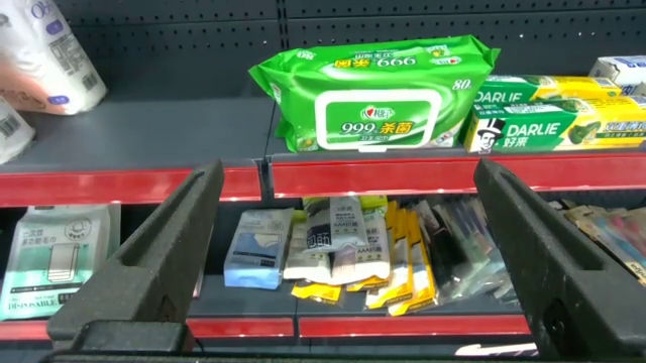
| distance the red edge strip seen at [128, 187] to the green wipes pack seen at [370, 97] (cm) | 29.2 |
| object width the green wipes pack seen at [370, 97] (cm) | 11.2 |
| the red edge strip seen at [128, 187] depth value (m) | 0.381 |
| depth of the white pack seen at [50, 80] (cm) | 42.0 |
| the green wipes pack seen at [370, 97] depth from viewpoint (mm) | 314 |
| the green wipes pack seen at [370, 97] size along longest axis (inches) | 7.8 |
